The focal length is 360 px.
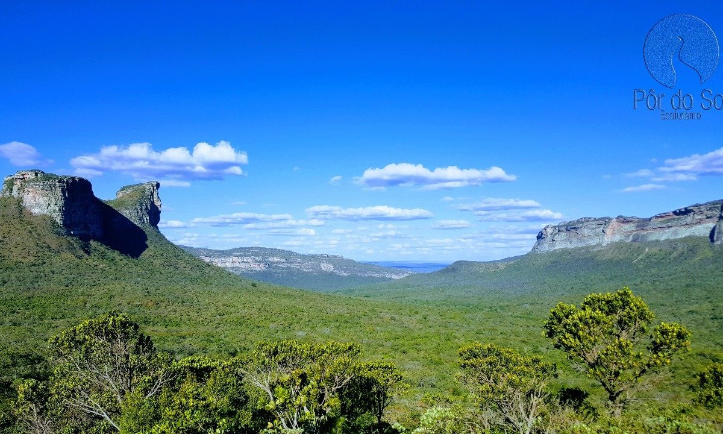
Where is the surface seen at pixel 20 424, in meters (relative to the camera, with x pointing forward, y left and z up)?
(20.64, 19.54, -11.90)

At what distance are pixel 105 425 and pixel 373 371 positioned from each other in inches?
646

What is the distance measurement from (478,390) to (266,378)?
1468 cm

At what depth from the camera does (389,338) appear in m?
68.1

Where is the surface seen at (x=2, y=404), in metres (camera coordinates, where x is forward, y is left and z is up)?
(25.72, 25.68, -13.37)

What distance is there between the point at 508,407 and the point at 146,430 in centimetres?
1931

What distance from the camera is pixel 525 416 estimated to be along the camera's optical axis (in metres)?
19.9

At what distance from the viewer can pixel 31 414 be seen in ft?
68.0

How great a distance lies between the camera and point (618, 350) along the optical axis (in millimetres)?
22234

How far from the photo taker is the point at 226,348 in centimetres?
5169

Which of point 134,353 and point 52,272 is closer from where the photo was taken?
point 134,353

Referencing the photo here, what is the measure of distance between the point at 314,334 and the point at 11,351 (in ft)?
132

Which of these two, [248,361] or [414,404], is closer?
[248,361]

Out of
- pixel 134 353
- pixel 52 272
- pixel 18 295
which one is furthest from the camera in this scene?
pixel 52 272

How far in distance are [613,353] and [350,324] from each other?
61.3m

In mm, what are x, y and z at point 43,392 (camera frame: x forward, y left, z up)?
(21969, 19399, -10683)

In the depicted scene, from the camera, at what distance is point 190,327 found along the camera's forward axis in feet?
216

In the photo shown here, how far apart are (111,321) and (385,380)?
19.8 m

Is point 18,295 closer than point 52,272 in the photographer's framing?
Yes

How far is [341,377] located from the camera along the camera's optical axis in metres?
23.2

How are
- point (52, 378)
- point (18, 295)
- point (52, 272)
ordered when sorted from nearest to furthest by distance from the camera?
point (52, 378), point (18, 295), point (52, 272)

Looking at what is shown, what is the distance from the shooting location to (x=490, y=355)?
28141 mm

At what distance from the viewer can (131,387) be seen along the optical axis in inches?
1001
